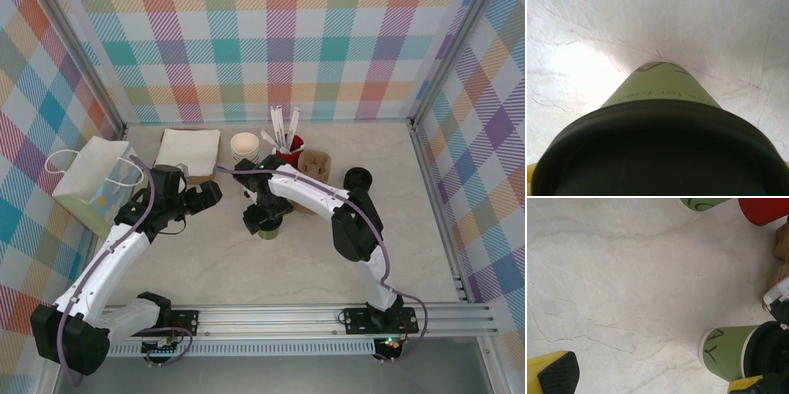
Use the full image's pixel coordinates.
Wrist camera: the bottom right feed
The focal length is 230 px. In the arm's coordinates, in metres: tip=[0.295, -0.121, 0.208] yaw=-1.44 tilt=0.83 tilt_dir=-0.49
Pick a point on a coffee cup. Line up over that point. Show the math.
Coffee cup: pixel (729, 352)
Where the gripper would land: (592, 337)
Error right in the picture ≈ 0.130 m
Error up in the picture ≈ -0.018 m
Picture right, in the arm's axes = (cos(yaw), sin(yaw)) = (cos(-1.44), sin(-1.44)) = (0.130, -0.991)
Picture up, in the arm's axes = (-sin(yaw), cos(yaw)) = (0.991, 0.130)
Move = error right × picture right + error up × picture up = 0.130 × (0.130, -0.991) + (-0.018) × (0.991, 0.130) = (-0.001, -0.131) m
New position = tip + move = (0.295, -0.121) + (-0.001, -0.131) = (0.294, -0.252) m
Distance to move = √((-0.001)² + (-0.131)²) = 0.131 m
Lined up to begin with (within 0.02 m)? 0.131 ≥ 0.02, so no
